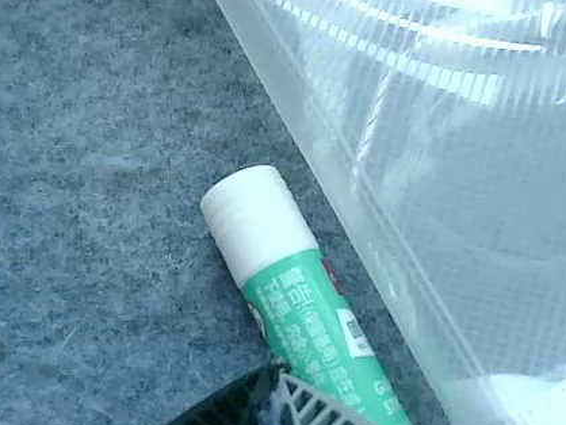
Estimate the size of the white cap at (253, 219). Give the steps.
Actual span ≈ 2.2 cm
Endpoints: (230, 175), (275, 261)
Span in pixels = sqrt((275 - 230)^2 + (261 - 175)^2) = 97 px
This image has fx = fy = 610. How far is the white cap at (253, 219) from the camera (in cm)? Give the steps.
Depth = focal length * actual span / span in pixels = 610 * 2.2 / 97 = 13.8 cm
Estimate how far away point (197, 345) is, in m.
0.142
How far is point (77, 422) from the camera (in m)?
0.140
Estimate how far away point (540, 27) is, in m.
0.149
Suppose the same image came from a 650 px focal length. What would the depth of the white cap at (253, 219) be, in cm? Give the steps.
Depth = focal length * actual span / span in pixels = 650 * 2.2 / 97 = 14.7 cm
